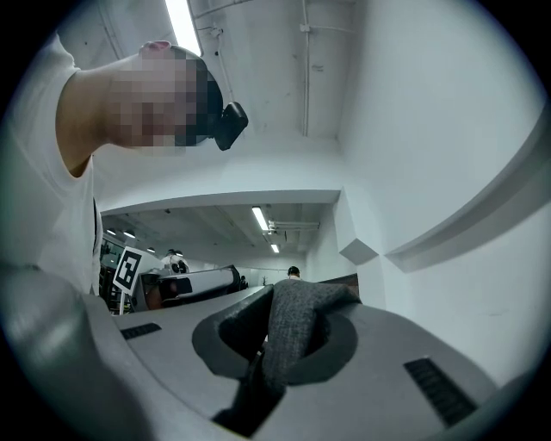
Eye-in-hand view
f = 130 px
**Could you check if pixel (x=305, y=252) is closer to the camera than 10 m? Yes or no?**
yes

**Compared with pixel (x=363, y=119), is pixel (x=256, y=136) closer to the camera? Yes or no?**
no

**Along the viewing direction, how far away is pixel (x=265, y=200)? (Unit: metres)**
It's about 1.48 m away.

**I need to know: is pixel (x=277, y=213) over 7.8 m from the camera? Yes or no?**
no

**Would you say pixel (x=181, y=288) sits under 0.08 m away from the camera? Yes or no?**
no

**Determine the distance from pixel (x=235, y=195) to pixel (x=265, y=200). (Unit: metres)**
Around 0.35 m, point to point.

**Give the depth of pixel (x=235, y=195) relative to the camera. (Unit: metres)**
I'd say 1.45 m.

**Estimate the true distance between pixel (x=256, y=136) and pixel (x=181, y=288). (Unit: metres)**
It comes to 2.35 m.

